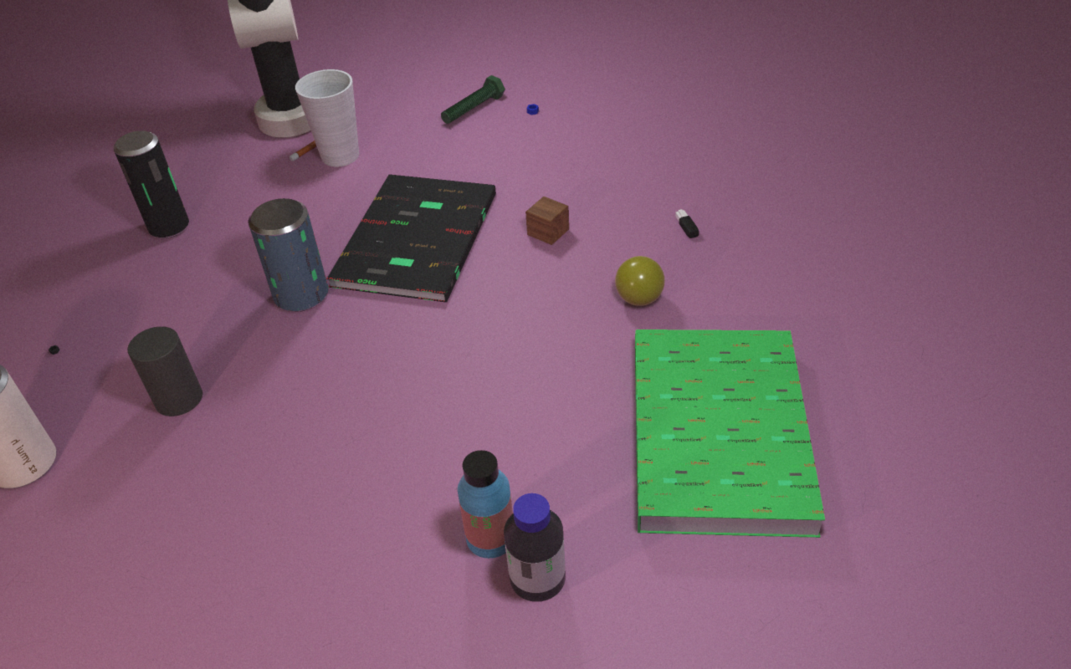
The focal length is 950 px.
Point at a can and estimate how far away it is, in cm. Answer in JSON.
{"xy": [151, 184], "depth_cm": 117.2}
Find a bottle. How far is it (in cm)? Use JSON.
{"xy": [484, 504], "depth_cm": 81.0}
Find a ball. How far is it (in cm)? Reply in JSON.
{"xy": [639, 280], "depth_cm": 105.6}
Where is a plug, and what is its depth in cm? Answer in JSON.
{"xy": [687, 224], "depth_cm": 118.0}
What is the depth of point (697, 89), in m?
1.43
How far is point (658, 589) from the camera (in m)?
0.83
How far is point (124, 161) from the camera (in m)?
1.15
